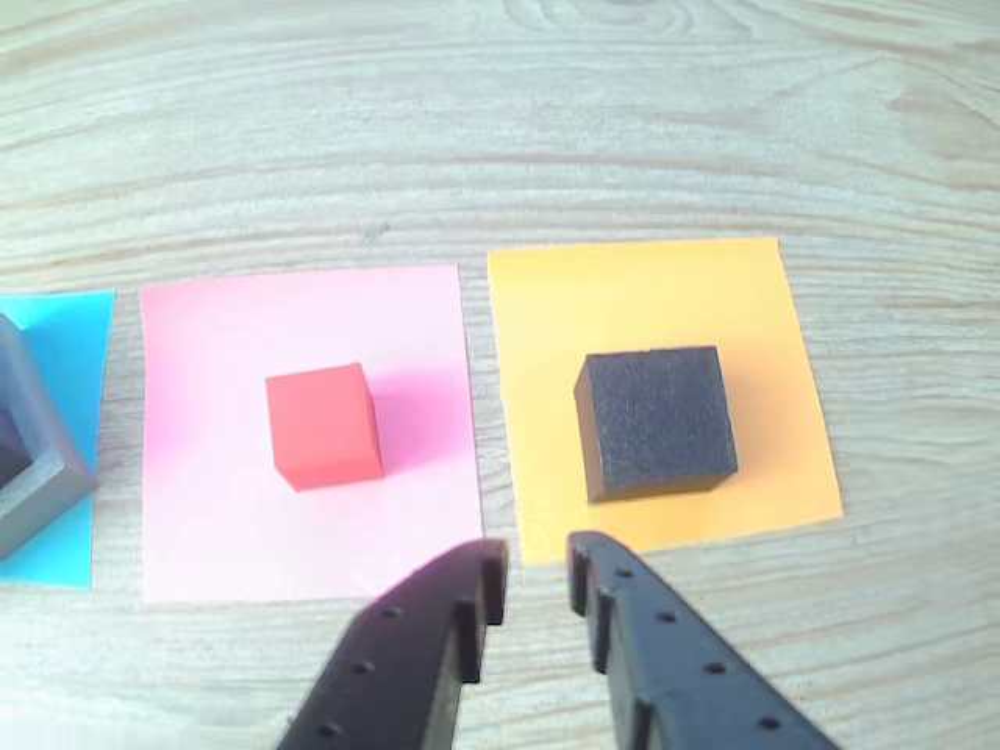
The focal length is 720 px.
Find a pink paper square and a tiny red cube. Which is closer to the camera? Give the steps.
Pink paper square: pixel (203, 467), depth ≈ 29.5 cm
Tiny red cube: pixel (322, 427), depth ≈ 26.6 cm
Comparison: 26.6 < 29.5
Closer: tiny red cube
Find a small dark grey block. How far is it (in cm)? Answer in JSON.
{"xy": [657, 424], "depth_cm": 27.2}
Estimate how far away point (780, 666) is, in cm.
27.5
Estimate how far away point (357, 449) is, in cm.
26.4
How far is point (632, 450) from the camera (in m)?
0.269
